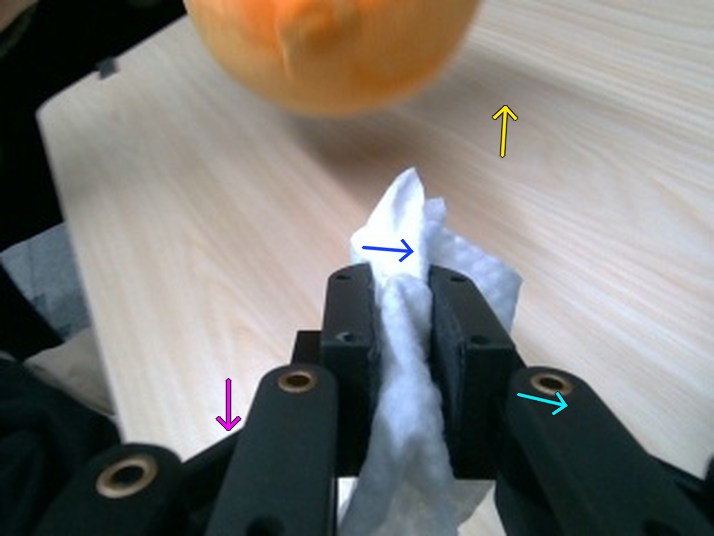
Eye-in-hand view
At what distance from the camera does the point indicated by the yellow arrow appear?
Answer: 10.8 in
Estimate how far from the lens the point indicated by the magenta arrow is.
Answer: 8.0 in
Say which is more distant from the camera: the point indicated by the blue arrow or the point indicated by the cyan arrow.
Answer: the point indicated by the blue arrow
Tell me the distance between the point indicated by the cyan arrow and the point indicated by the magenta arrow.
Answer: 6.7 in
